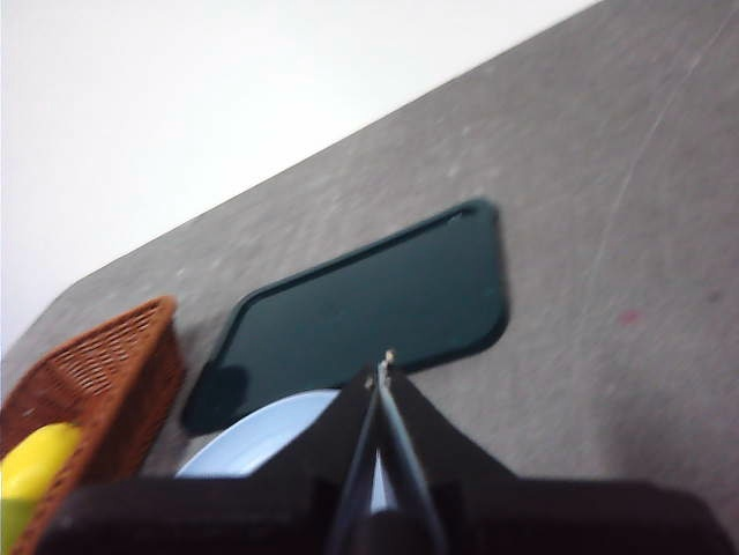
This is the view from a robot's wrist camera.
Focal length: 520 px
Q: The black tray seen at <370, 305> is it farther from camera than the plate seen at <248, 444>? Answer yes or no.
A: yes
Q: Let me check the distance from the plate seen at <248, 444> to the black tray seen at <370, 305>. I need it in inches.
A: 5.3 in
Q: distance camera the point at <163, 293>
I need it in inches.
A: 27.0 in
